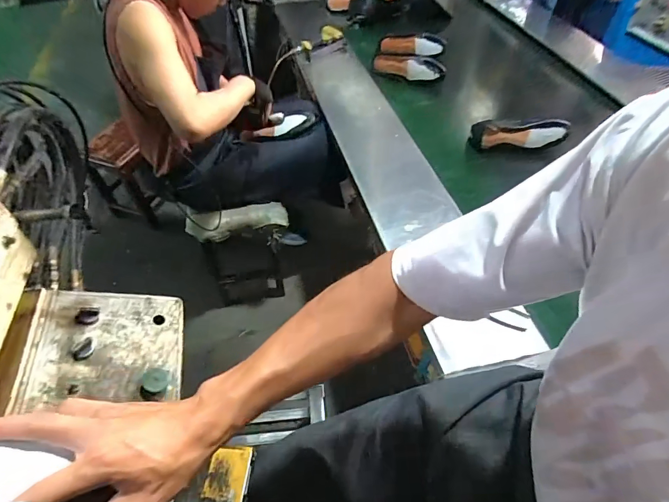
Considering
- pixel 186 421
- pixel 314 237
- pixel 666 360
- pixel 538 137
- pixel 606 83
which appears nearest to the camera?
pixel 666 360

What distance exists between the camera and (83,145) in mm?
769

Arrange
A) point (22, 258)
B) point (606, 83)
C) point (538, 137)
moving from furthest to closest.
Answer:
point (606, 83), point (538, 137), point (22, 258)

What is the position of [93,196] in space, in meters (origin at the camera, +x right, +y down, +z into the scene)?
(-1.071, -0.240, 1.742)

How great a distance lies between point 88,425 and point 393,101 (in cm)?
136.6

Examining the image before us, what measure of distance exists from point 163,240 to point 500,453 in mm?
1511

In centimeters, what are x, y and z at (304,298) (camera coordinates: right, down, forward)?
(-12.9, 20.8, 171.3)

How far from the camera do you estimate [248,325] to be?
160.0 centimetres

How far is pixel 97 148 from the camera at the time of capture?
64.58 inches

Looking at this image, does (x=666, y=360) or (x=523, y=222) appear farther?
(x=523, y=222)

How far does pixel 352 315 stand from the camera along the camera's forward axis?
1.247 ft

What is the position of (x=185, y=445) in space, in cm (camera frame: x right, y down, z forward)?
(-12.4, 16.2, 32.8)

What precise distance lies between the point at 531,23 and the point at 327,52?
1533 millimetres

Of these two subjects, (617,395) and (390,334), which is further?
(390,334)

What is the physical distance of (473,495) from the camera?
50.4 cm

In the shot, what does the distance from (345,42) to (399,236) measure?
108.2cm

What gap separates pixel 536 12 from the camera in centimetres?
234.2

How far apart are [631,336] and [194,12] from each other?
1.140 m

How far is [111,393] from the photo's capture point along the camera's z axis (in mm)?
623

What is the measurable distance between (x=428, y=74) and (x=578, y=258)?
53.57 inches

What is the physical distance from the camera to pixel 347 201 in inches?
60.50

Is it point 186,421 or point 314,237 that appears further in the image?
point 314,237

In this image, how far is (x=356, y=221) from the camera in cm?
159.5
